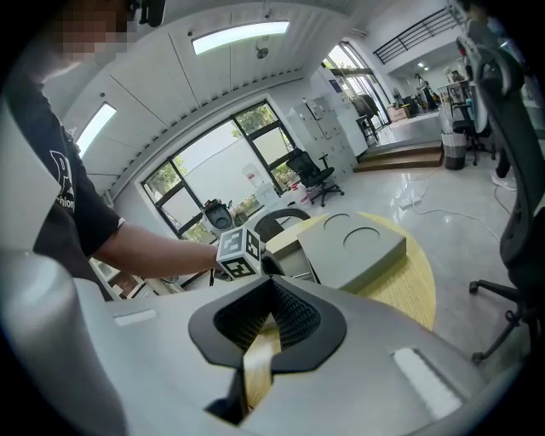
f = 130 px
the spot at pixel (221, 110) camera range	213 cm
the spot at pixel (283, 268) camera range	39 cm
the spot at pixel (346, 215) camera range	35 cm
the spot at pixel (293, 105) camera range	243 cm
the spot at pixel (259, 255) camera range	26 cm
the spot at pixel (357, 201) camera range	169 cm
